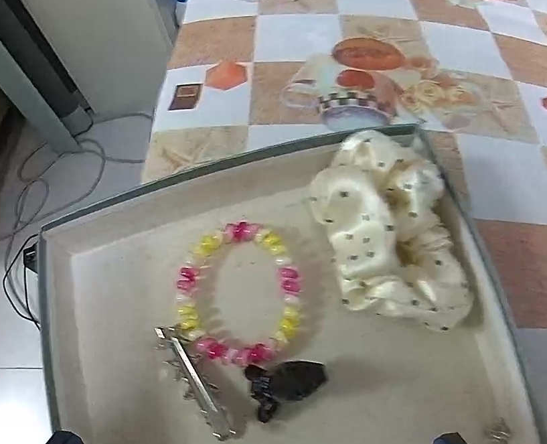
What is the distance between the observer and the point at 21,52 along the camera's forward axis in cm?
73.7

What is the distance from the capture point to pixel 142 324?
0.202 metres

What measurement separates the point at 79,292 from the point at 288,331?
12.1 centimetres

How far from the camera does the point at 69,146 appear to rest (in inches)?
39.56

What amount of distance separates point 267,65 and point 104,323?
0.207 metres

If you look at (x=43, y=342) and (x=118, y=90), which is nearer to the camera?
(x=43, y=342)

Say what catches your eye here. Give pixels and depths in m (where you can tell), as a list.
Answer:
- dotted cream scrunchie (386,233): 0.166 m
- pink-and-yellow bead bracelet (240,290)
- checkered counter (386,26): 0.307 m
- grey tray (513,327): 0.158 m
- silver clip (196,382): 0.179 m

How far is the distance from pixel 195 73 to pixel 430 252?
210 millimetres

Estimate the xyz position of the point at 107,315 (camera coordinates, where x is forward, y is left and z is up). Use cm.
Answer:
(20.6, 9.0, -4.8)

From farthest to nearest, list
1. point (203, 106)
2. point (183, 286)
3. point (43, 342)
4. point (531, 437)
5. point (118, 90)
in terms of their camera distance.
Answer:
point (118, 90), point (203, 106), point (183, 286), point (43, 342), point (531, 437)

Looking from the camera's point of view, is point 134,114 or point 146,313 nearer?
point 146,313

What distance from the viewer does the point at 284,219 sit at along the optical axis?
224 mm

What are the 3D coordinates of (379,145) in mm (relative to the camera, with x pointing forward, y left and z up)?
(189, -49, 37)

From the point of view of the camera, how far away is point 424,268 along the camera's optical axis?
18.0 cm

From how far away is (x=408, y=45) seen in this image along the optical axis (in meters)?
0.294

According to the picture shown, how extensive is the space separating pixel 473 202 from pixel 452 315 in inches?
3.37

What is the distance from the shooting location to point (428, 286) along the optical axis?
176 mm

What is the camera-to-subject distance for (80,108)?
3.262 ft
